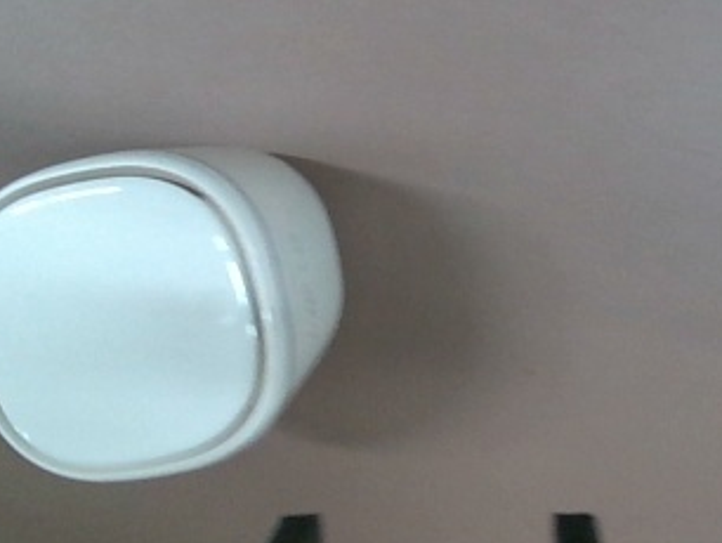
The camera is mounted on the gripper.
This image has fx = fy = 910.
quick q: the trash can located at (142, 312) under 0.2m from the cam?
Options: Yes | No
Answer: No
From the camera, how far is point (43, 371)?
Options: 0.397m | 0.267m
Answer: 0.397m
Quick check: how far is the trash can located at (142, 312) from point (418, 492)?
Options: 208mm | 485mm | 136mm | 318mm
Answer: 208mm
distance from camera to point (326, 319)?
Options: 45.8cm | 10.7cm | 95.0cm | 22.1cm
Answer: 45.8cm
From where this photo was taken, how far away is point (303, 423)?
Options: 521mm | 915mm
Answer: 521mm
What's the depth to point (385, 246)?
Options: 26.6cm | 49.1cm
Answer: 49.1cm
